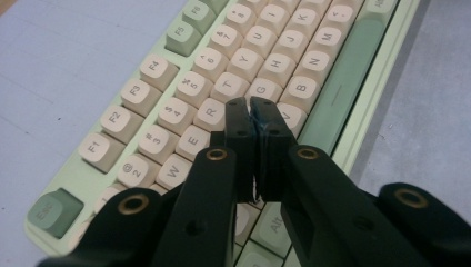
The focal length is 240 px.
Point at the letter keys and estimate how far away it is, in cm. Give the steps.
Position in the image: (231, 83)
Edges: (216, 82), (242, 95)
Size in the image = √((242 - 216)² + (95 - 82)²) = 29 px
Actual size ≈ 1.7 cm
Distance = focal length × actual size / size in the image = 240 × 1.7 / 29 = 14.1 cm
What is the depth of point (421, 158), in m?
0.132
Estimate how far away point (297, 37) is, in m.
0.142
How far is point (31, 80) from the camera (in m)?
0.216
